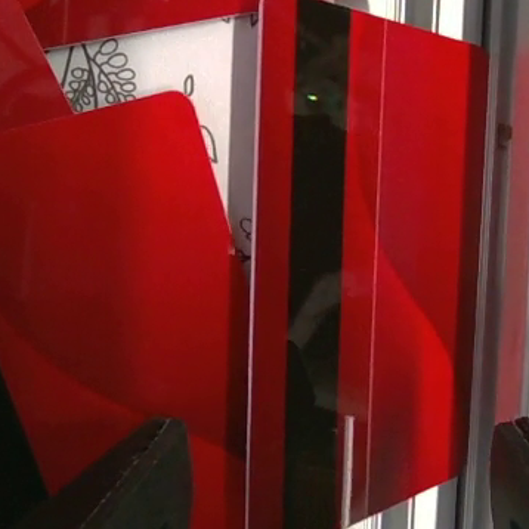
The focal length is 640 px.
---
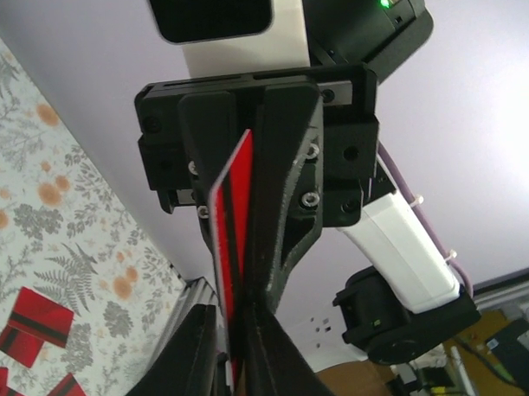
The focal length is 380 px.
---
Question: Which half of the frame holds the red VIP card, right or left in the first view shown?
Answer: right

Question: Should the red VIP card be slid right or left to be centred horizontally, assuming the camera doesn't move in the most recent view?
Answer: right

